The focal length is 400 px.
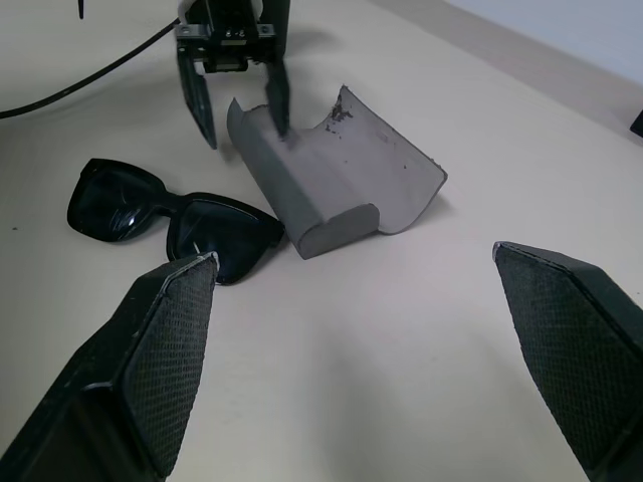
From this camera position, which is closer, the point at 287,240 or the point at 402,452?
the point at 402,452

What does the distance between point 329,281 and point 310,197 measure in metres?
0.057

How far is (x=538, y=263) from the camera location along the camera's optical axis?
8.2cm

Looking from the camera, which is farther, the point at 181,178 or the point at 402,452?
the point at 181,178

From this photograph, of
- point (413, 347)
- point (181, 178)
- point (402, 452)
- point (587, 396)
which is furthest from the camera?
point (181, 178)

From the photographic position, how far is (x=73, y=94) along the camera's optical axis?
36.2cm

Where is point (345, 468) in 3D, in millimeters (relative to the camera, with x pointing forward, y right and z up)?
(167, 12, -97)

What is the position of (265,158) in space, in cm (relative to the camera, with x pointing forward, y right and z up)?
(29.1, -3.8, 6.0)

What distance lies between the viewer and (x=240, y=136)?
31.5cm

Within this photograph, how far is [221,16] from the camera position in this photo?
11.55 inches

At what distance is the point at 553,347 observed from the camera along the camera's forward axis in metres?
0.077

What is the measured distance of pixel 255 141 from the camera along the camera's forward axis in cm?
30.4

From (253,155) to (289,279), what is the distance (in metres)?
0.111

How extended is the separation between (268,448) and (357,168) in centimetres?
22.2

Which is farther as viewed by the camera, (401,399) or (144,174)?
(144,174)

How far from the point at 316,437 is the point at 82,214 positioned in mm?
196

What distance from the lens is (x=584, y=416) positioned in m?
0.068

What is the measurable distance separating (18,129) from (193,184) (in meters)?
0.160

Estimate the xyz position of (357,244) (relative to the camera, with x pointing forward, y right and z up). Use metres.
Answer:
(0.268, 0.027, -0.003)

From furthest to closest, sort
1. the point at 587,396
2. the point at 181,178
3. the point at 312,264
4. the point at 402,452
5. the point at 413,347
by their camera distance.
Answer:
the point at 181,178 > the point at 312,264 > the point at 413,347 > the point at 402,452 > the point at 587,396

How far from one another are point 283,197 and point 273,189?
0.015 meters

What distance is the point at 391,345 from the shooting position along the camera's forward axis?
21.1 cm

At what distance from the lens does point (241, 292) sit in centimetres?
23.1
